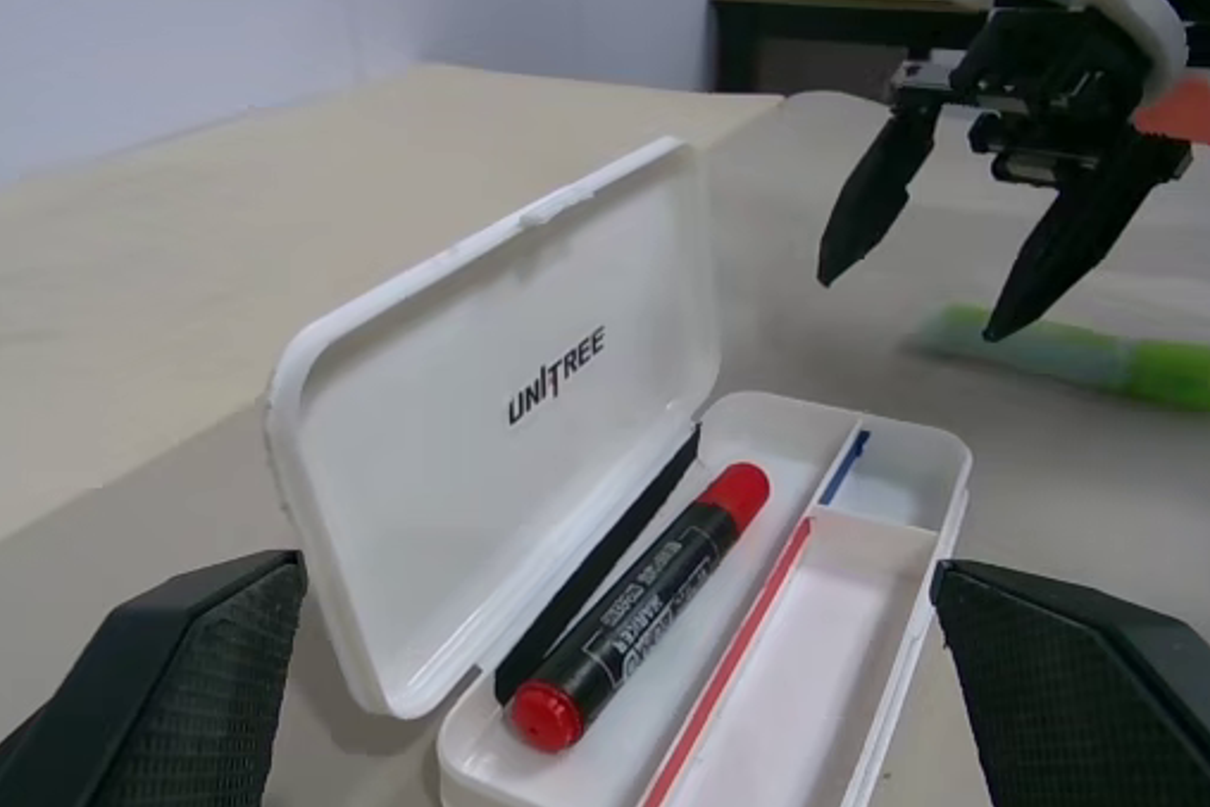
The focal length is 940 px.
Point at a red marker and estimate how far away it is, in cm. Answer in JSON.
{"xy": [649, 601], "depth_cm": 23.1}
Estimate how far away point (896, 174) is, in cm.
32.8
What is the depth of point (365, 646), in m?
0.177
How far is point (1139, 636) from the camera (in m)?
0.074
